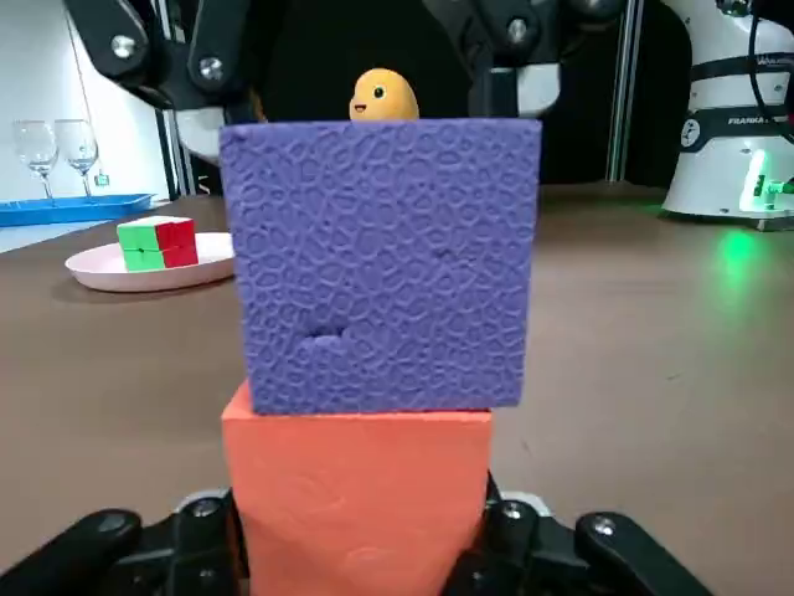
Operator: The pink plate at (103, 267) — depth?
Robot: 0.479m
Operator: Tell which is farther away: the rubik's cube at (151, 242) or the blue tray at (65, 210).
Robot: the blue tray
